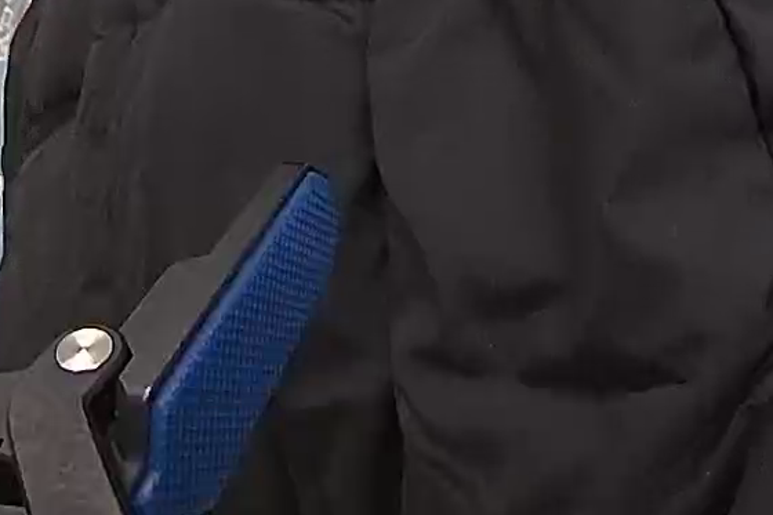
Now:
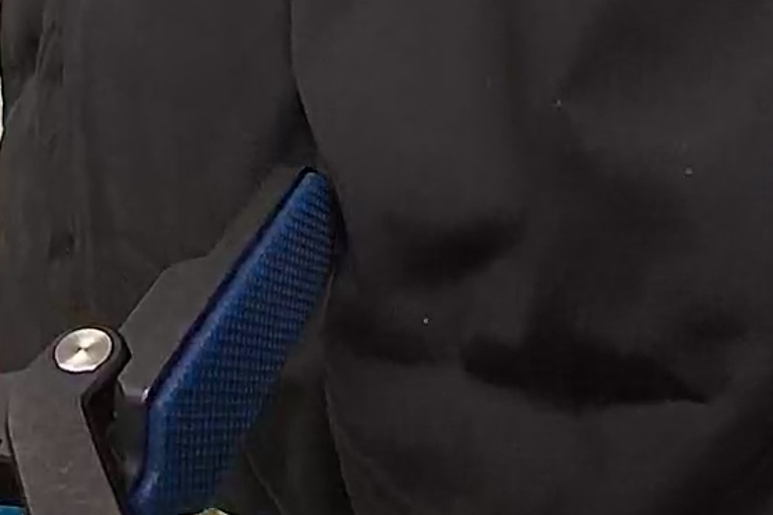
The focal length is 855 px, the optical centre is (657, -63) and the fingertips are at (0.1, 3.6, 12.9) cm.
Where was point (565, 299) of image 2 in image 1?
[599, 329]
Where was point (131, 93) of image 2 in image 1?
[210, 164]
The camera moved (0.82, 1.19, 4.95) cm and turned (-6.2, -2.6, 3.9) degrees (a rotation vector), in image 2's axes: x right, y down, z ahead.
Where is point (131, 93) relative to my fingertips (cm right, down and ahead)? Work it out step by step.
Same point in image 1: (210, 164)
Lens distortion: too large to triangulate
Depth ~ 15.3 cm
Right of the camera ~ -11.1 cm
Down from the camera ~ 3.3 cm
From the fingertips = (right, down, depth) - fingertips = (-11.1, 3.3, 15.3) - (0.1, 3.6, 12.9) = (-11.2, -0.3, 2.4) cm
Would the fingertips close on that exact spot? no
